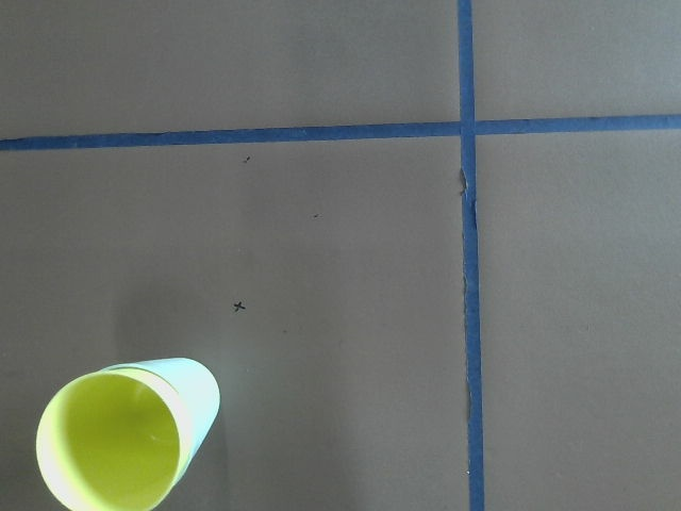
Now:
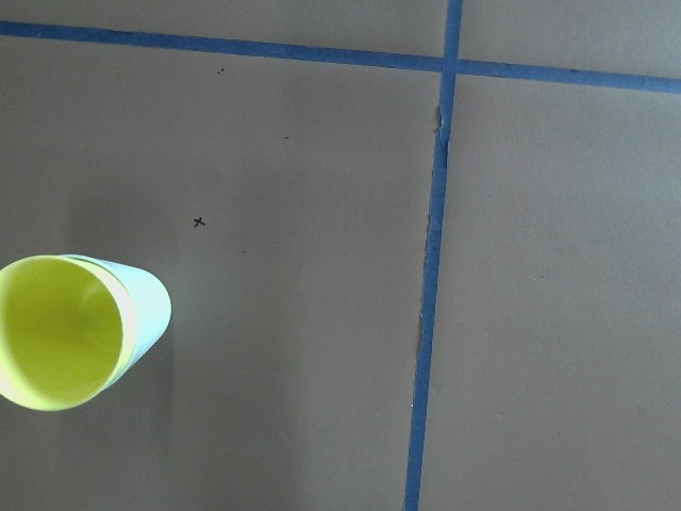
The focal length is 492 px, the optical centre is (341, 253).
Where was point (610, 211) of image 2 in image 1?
[649, 254]
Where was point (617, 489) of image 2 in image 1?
out of view
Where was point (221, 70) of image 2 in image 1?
[247, 159]
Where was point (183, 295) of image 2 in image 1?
[230, 379]
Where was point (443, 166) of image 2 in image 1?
[472, 227]
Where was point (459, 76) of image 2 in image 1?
[478, 137]
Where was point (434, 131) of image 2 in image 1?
[460, 193]
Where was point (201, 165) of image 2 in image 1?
[236, 251]
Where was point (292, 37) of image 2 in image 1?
[311, 120]
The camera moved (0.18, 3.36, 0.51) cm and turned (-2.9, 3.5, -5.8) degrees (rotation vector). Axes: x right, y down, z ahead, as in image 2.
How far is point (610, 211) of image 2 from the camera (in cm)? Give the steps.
Same point in image 1: (649, 254)
Lens distortion: small
With the camera's turn undone = (649, 254) rotated by (2.9, -3.5, 5.8) degrees = (608, 258)
Shift in y = 258 - 211 = 47 px
Pixels from centre = 258 - 253 = 5 px
Depth = (focal length × move down - pixels from centre × move ahead) / shift = (492 × 3.36 - 5 × 0.51) / 47 = (1653.12 - 2.55) / 47 = 1650.57 / 47 = 35.1 cm
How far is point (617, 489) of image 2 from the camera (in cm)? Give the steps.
Same point in image 1: out of view, so can't triangulate
Depth ≈ 35.1 cm
